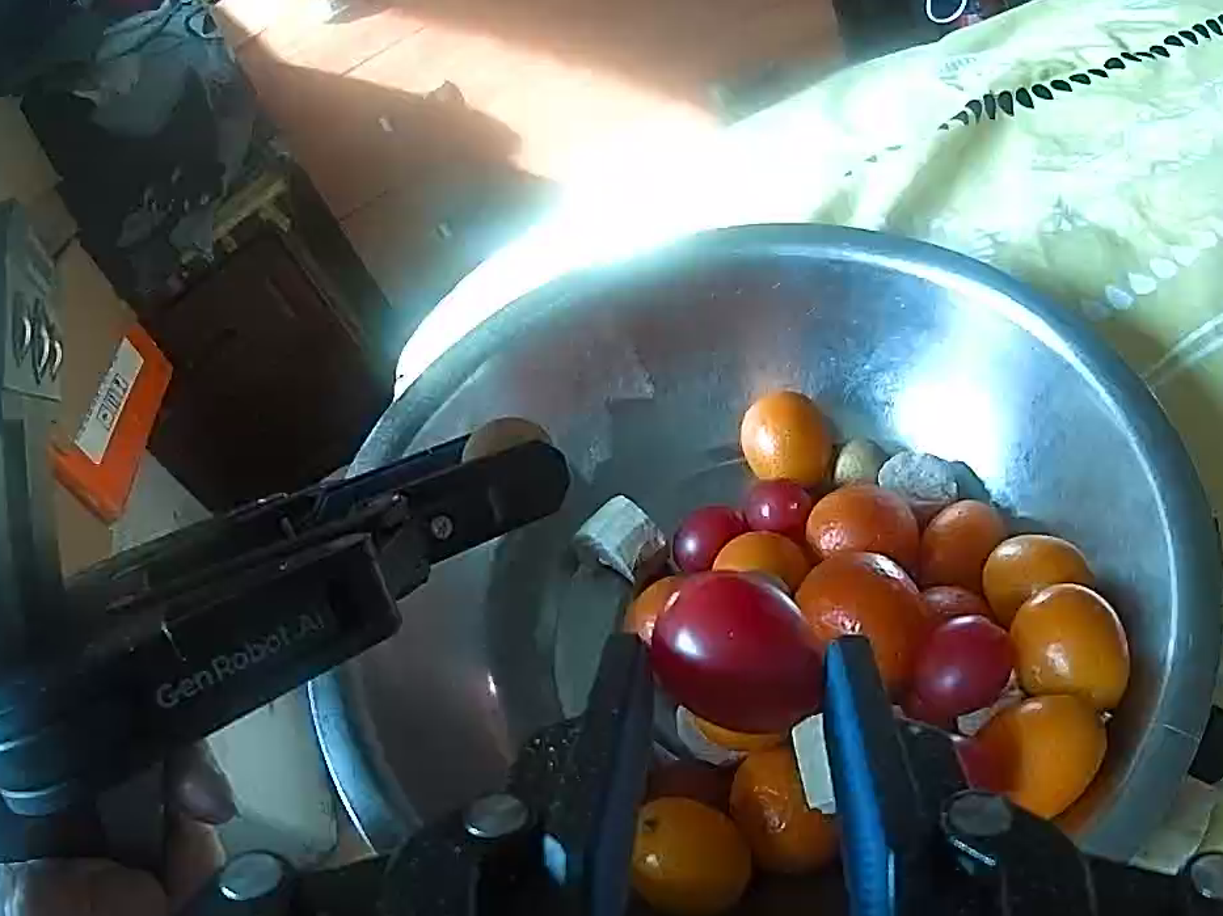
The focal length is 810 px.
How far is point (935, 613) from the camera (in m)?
0.23
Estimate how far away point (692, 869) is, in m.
0.20
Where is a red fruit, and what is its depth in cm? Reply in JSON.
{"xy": [738, 651], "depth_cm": 11.3}
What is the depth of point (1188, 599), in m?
0.20
